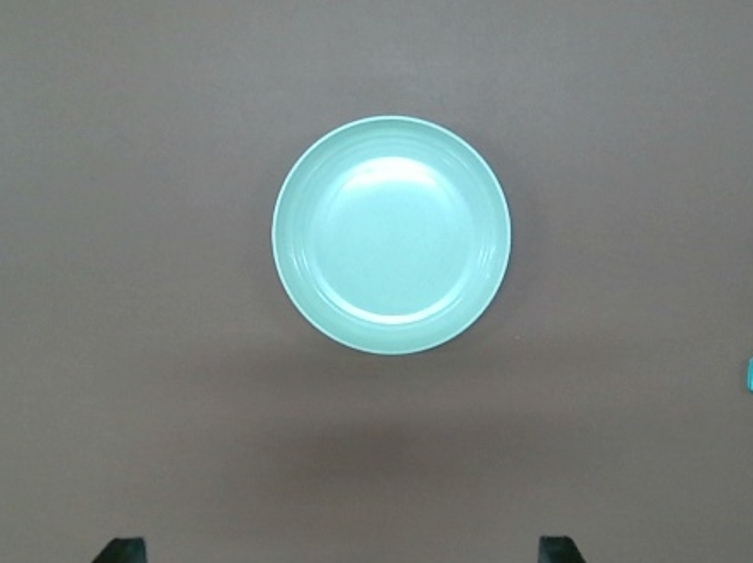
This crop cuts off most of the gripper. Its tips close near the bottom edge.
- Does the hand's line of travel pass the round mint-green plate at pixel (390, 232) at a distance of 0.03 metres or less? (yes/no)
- No.
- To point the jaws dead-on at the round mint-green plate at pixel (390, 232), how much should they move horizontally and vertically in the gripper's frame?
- Right 1.3 centimetres; up 8.5 centimetres.
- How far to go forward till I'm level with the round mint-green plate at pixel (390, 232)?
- Roughly 41.3 centimetres.
